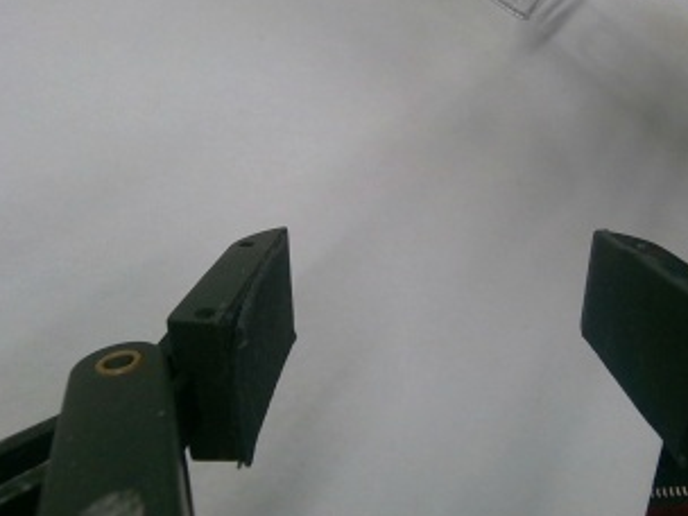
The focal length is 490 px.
> Depth of pixel (207,426) from the viewer? (Unit: cm)
7.6 centimeters
> Camera distance of pixel (628,80)? (Unit: cm)
32.4 centimeters
> Tell me the distance from the viewpoint to pixel (12,166). (Unit: cm)
17.8 centimeters
> Seen from the camera, which is farther off, pixel (553,164) or pixel (193,150)?
pixel (553,164)
> What distance separates pixel (12,166) from pixel (207,426)? (Unit: cm)
14.8 centimeters
> In this picture, how far from the camera is pixel (591,435)? (Unit: cm)
17.7 centimeters
